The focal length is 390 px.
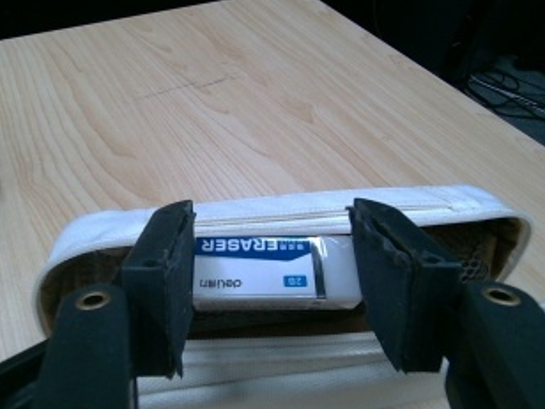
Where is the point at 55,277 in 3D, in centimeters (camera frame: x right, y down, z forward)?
(-7.5, 2.5, 12.7)

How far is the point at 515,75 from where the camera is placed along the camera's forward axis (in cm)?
197.3

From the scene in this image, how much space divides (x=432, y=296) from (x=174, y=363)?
0.05m

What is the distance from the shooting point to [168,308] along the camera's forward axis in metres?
0.07

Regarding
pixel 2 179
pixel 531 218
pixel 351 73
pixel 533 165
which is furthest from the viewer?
pixel 351 73

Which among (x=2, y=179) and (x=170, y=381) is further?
(x=2, y=179)

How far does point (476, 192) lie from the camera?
17.9cm

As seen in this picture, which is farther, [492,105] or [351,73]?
[492,105]

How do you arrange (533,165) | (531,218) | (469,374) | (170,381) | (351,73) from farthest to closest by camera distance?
(351,73) > (533,165) > (531,218) > (170,381) > (469,374)

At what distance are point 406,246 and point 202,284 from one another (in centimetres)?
4.8

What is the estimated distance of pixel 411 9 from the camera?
56.95 inches

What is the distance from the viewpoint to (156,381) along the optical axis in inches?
3.83

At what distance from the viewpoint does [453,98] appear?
421 mm

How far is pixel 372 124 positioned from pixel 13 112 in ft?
1.05

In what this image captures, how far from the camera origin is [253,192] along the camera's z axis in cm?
29.0

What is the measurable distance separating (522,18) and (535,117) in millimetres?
454

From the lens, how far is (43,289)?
0.428 ft

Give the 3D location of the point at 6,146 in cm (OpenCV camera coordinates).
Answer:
(-20.9, -4.6, 28.4)

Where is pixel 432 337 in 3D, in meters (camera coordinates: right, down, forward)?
(0.030, 0.025, 0.076)

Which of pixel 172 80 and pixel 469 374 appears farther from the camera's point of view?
pixel 172 80

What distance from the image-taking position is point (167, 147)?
12.10 inches

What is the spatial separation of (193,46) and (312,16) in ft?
0.58

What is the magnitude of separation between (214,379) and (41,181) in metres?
0.23
